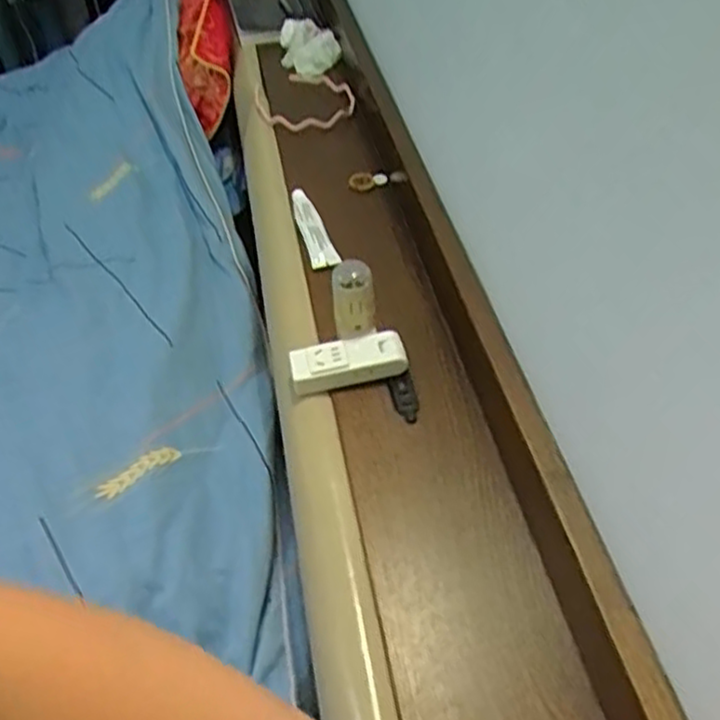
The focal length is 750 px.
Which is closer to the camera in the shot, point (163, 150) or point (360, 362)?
point (360, 362)

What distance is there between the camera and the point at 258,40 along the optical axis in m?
1.14

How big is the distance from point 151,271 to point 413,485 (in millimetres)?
592

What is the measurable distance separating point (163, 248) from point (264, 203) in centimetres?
27.0

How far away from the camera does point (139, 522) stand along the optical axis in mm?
703

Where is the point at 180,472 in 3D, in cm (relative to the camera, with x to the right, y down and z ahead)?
(-18.5, 11.5, 76.6)

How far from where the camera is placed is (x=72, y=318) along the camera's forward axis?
36.12 inches

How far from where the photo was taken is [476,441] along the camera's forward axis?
569 mm

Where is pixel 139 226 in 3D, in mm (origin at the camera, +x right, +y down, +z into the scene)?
(-315, -190, 1062)

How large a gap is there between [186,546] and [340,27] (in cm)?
73.6

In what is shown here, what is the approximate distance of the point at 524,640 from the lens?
454 mm

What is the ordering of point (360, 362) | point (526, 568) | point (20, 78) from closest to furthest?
point (526, 568)
point (360, 362)
point (20, 78)

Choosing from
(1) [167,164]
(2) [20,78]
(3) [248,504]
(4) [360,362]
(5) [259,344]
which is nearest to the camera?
(4) [360,362]

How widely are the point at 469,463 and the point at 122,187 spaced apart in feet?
2.61

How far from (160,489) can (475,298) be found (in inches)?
14.53

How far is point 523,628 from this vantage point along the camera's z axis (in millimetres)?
459

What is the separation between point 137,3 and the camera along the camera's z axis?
1.38 meters

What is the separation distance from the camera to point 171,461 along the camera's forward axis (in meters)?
0.77

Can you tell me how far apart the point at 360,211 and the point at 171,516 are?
365 mm

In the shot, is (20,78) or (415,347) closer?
(415,347)

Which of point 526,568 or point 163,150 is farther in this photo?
point 163,150

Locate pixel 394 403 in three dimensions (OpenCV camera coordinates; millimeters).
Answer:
(28, 35, 597)

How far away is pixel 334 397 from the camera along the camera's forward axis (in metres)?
0.60
